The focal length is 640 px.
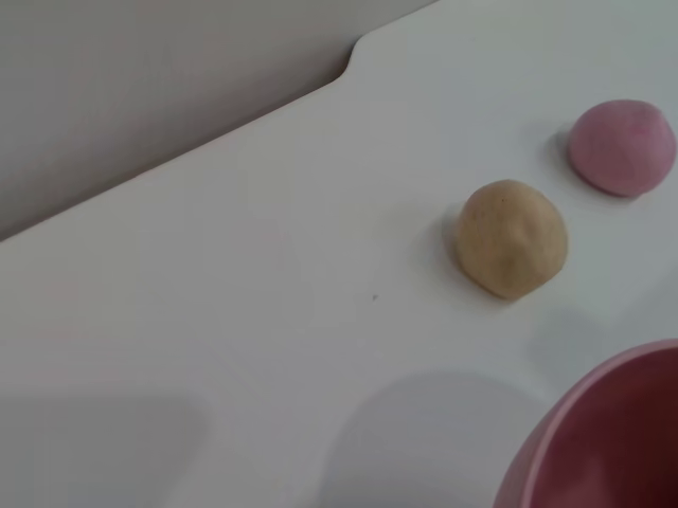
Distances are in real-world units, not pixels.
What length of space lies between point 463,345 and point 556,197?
0.465 ft

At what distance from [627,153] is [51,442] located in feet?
1.18

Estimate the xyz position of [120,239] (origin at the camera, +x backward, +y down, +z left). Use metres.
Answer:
(-0.332, -0.009, 0.108)

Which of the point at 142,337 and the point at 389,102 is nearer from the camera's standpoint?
the point at 142,337

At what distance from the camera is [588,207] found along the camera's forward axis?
1.387 ft

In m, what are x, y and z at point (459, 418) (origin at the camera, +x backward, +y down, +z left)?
(-0.314, 0.079, -0.062)

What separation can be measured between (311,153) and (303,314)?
116 mm

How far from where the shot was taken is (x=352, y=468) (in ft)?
0.95

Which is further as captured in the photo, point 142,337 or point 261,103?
point 261,103

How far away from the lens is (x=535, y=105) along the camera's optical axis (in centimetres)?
47.5

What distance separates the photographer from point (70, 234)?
12.94 inches

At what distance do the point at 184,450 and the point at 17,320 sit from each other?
0.10 metres

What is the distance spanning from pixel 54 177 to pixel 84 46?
0.08 meters

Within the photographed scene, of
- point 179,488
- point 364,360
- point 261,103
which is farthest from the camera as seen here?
point 261,103

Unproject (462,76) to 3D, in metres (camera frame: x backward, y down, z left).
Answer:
(-0.476, -0.132, -0.096)

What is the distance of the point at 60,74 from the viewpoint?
0.30 m

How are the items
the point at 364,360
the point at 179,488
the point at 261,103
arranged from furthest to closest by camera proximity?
the point at 261,103, the point at 364,360, the point at 179,488

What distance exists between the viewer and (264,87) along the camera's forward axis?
0.43 m

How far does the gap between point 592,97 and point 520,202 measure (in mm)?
202

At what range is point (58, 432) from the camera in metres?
0.27

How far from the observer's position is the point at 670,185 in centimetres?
45.3

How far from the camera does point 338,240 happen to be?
1.190 ft

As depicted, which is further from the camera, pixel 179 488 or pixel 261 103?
pixel 261 103
